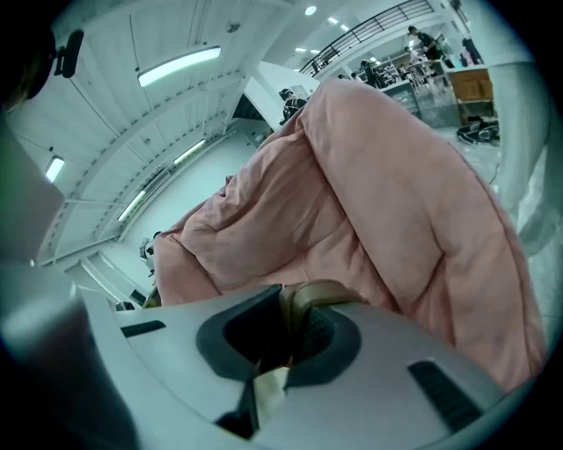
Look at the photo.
**the surface at [257, 130] or the surface at [277, 138] nearer to camera**
the surface at [277, 138]

**the surface at [239, 253] or the surface at [240, 154] nearer to camera**
the surface at [239, 253]

**the surface at [208, 224] or the surface at [365, 136] nearer to camera**
the surface at [365, 136]

**Report the point-to-point distance between the surface at [365, 136] and the surface at [239, 253]. I need it in millimeters.**
275 mm

**Find the distance between the surface at [228, 143] and the camera. I need it in millimeters.**
3985 mm

